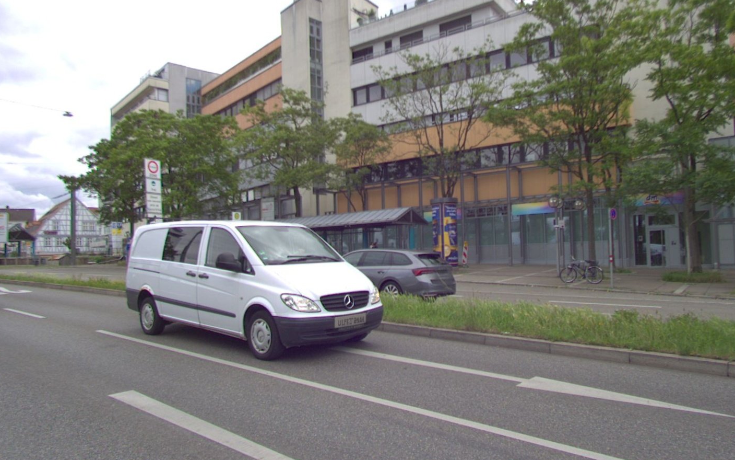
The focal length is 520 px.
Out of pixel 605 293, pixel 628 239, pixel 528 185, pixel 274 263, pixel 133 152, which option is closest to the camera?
pixel 274 263

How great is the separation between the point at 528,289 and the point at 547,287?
104cm

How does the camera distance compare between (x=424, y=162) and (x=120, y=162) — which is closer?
(x=424, y=162)

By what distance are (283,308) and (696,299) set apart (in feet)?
47.2

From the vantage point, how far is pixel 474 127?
125 ft

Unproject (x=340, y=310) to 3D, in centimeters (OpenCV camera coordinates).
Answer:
(-40, 116, 780)

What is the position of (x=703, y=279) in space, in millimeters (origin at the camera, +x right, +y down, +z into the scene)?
(13737, 1957, 20895)

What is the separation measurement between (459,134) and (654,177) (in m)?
18.7

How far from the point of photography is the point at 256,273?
7346 millimetres

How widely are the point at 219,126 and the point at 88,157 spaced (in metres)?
10.9

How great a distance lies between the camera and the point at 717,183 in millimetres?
19132

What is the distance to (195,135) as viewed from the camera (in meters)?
43.3

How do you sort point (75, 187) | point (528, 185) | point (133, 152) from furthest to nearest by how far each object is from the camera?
point (75, 187) > point (133, 152) > point (528, 185)

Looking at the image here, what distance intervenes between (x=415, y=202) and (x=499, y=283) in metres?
28.8

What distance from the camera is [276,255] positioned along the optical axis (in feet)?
26.3

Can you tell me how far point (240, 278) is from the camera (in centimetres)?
723

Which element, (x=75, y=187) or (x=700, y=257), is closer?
(x=700, y=257)

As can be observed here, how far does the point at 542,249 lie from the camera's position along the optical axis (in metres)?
34.9

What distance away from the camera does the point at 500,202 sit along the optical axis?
1376 inches

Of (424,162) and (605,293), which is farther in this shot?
(424,162)

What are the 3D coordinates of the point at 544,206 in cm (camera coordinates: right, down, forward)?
(1113, -144, 3249)

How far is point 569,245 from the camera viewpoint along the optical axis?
3384 cm

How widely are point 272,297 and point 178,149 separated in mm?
39299
